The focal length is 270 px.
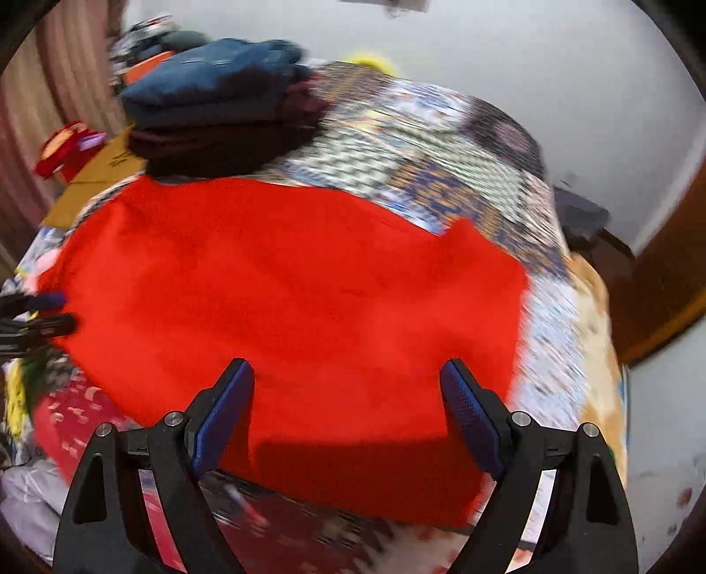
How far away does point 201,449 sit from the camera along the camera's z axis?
6.0 cm

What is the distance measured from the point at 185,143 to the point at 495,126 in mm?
653

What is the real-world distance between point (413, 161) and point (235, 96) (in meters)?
0.25

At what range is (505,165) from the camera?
1.508ft

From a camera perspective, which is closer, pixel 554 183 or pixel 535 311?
pixel 535 311

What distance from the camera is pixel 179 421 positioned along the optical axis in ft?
0.21

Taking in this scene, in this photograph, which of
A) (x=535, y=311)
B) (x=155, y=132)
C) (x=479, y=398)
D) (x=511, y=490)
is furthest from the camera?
(x=155, y=132)

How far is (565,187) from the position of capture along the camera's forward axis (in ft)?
3.77

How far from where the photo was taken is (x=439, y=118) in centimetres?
48.1

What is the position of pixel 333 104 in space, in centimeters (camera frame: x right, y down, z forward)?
(-2.3, -40.9, 48.2)

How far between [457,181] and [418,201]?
9.5 centimetres

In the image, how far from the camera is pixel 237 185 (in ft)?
0.96

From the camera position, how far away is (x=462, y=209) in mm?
338

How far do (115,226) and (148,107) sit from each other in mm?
172

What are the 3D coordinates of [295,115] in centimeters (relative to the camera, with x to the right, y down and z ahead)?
(-6.3, -23.3, 29.4)

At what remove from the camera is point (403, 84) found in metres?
0.51

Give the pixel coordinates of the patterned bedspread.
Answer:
(463,177)

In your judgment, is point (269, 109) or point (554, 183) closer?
point (269, 109)
